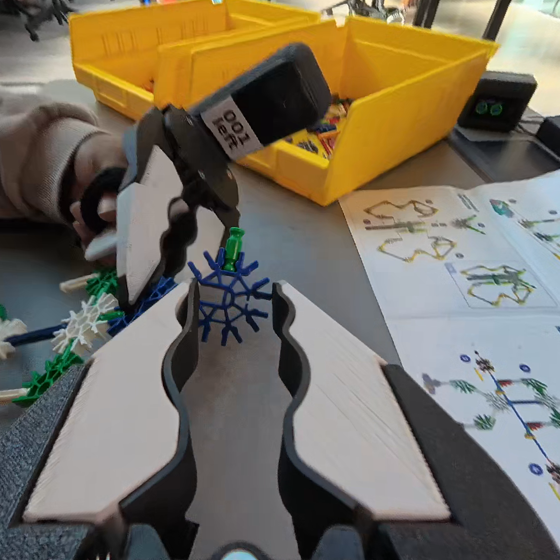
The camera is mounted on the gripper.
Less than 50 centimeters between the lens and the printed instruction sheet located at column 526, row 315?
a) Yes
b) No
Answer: a
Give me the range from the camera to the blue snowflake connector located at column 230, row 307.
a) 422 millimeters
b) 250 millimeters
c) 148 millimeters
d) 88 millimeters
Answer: c
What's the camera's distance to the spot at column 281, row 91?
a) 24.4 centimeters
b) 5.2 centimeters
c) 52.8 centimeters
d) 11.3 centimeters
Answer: a
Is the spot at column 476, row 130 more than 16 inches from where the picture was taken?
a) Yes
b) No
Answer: a
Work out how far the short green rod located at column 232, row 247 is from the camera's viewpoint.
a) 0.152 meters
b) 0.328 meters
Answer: a
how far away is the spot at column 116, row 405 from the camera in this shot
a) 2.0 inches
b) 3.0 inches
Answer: b
